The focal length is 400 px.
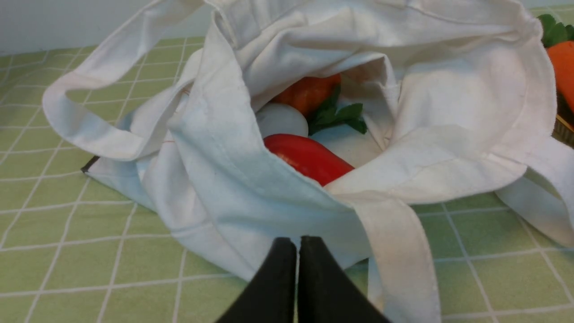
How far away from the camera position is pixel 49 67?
1.737 ft

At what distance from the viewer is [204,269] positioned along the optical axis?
29.5 cm

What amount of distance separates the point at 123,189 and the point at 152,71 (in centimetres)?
23.0

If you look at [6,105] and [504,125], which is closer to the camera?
[504,125]

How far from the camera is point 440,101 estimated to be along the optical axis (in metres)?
0.28

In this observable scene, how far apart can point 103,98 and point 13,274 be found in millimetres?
238

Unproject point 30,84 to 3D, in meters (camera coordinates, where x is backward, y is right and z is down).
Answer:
(-0.502, -0.318, -0.101)

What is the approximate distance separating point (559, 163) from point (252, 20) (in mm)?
211

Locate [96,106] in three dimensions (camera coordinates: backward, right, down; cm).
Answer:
(-46.2, -21.9, -6.8)

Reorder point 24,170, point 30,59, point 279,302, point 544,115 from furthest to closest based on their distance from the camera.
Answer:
point 30,59
point 24,170
point 544,115
point 279,302

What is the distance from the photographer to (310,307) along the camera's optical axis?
0.288ft

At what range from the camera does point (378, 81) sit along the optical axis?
1.093 ft

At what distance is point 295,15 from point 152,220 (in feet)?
0.65

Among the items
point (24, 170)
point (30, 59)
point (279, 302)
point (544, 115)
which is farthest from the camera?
point (30, 59)

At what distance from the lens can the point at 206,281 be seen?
0.944 feet

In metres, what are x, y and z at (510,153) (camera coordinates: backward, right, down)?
(-0.236, 0.129, -0.008)

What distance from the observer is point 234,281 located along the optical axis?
28.6 cm

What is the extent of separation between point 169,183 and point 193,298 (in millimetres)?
81

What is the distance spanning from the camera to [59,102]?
0.29 meters

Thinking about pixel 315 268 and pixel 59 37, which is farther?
pixel 59 37

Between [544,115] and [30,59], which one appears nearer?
[544,115]

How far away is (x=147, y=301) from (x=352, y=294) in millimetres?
234

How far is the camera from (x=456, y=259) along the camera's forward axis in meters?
0.29
